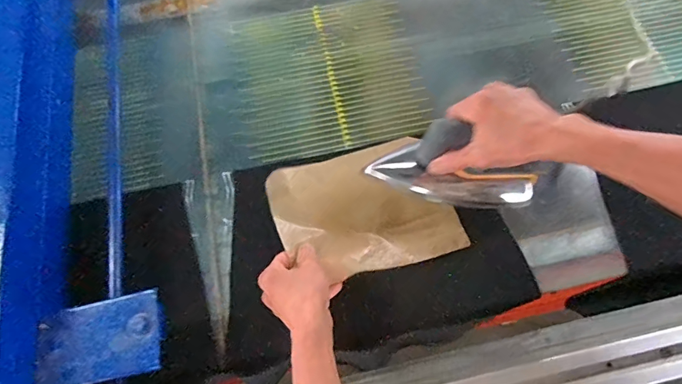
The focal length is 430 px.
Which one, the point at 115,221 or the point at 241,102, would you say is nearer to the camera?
the point at 115,221

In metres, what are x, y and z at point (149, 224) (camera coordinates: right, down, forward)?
(-0.259, 0.045, 0.604)

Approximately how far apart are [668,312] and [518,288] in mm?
183

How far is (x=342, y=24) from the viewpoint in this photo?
73.5cm

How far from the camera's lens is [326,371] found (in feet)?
1.28

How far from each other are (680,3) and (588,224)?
0.45 metres

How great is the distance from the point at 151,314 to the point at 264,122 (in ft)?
1.04

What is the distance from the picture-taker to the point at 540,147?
0.40 m

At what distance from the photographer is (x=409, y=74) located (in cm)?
68.4

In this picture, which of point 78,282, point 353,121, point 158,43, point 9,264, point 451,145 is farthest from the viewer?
point 158,43

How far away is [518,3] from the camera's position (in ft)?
2.40

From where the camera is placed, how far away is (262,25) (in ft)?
2.47

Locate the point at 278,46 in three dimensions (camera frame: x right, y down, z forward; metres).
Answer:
(-0.101, -0.238, 0.730)

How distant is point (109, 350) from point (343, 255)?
0.896 ft

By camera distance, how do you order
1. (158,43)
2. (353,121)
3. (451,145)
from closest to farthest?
(451,145) < (353,121) < (158,43)

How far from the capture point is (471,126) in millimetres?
437

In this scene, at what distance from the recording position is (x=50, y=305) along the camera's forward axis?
50.4cm

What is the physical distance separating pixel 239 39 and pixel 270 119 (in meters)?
0.18

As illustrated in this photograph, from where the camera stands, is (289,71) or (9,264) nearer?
(9,264)

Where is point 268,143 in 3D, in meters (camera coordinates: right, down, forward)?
(-0.107, -0.071, 0.652)

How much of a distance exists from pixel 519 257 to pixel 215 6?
64.7 centimetres

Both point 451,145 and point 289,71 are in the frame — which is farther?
point 289,71

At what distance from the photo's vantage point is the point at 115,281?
0.53 m
